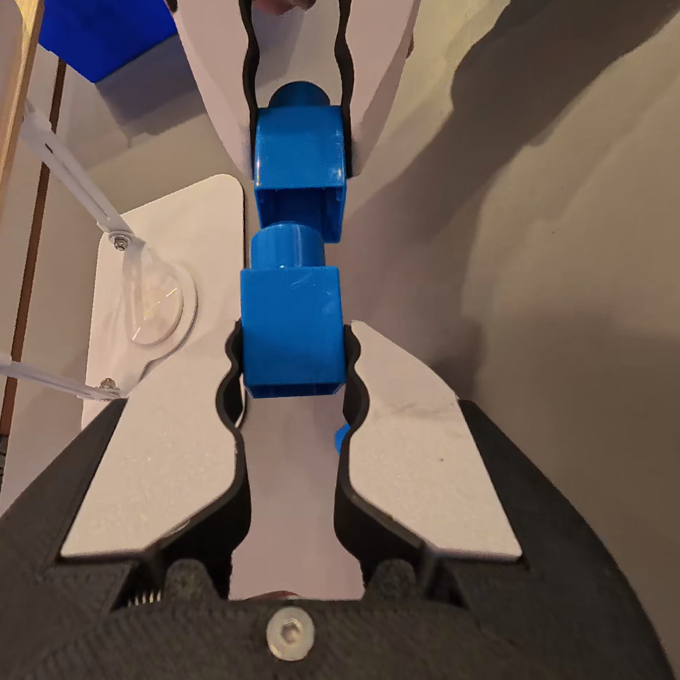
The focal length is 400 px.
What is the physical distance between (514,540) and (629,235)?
0.213 meters

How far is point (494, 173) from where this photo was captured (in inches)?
10.06

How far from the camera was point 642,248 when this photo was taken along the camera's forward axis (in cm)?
21.9

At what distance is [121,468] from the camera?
0.069 metres

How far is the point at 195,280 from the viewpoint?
0.314 meters

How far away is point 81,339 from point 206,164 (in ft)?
0.656

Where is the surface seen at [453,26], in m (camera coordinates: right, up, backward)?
(0.073, 0.214, -0.293)

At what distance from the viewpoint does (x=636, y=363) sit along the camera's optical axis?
0.677 feet

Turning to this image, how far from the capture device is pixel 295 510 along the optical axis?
0.789 feet

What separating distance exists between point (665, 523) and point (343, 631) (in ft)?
0.659

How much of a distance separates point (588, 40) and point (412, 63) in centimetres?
10.4

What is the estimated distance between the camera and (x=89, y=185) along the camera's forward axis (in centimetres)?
27.3

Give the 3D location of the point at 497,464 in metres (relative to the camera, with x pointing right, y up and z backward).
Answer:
(0.029, -0.024, -0.079)

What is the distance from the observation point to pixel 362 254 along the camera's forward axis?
10.68 inches

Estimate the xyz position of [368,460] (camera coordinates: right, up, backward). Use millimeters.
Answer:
(5, -24, -77)

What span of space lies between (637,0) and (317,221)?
0.793 ft

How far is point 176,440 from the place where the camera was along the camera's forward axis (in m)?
0.077
